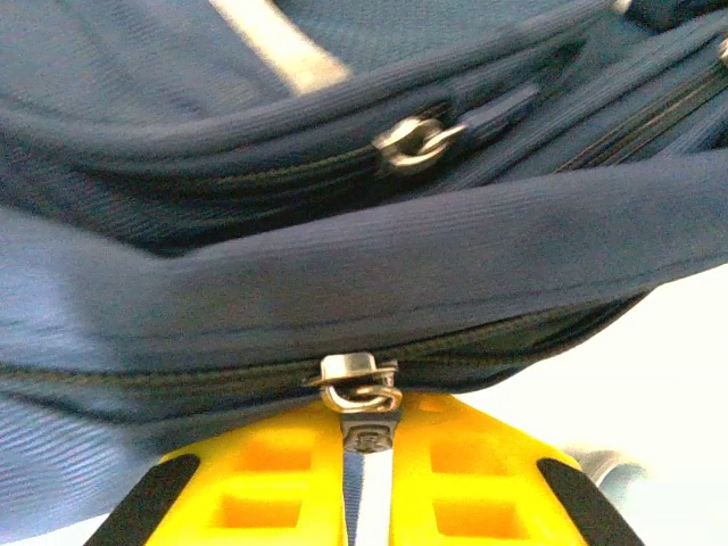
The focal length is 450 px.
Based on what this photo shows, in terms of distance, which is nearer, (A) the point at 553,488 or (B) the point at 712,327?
(A) the point at 553,488

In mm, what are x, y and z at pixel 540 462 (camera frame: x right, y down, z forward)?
(25, 27, 63)

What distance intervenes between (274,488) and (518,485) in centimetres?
3.2

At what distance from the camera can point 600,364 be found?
24.6 centimetres

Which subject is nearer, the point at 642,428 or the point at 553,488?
the point at 553,488

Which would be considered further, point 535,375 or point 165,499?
point 535,375

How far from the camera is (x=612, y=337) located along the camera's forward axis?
0.836ft

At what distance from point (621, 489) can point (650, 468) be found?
22mm

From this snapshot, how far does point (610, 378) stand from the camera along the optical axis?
9.67 inches

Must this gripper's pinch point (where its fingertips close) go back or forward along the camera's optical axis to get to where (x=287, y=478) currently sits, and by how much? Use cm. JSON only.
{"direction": "back", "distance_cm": 3.6}

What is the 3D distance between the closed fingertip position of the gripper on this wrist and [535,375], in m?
0.17

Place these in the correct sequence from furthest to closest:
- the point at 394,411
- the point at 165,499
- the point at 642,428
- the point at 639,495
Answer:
the point at 642,428
the point at 639,495
the point at 394,411
the point at 165,499

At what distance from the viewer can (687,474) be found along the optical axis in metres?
0.24

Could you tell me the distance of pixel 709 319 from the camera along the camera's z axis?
282 millimetres

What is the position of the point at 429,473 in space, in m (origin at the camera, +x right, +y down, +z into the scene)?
(0.009, 0.028, 0.060)

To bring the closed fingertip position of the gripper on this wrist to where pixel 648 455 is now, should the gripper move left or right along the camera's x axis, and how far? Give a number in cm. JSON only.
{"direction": "right", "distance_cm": 15.4}

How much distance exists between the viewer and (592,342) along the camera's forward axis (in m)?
0.25

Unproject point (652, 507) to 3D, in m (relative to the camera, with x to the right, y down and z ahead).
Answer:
(0.123, 0.100, 0.187)

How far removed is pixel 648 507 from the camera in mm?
186

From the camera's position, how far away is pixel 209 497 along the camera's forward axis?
5.5 cm

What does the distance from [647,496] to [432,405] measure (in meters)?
0.17

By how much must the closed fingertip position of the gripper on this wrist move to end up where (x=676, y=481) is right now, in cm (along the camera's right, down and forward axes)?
(16.9, 8.4, 14.3)

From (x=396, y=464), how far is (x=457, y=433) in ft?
0.04

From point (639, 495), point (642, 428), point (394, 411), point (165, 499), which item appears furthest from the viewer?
point (642, 428)

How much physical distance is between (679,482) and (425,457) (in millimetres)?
254

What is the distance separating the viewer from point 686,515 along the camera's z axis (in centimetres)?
19.1

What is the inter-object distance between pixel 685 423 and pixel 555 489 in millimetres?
259
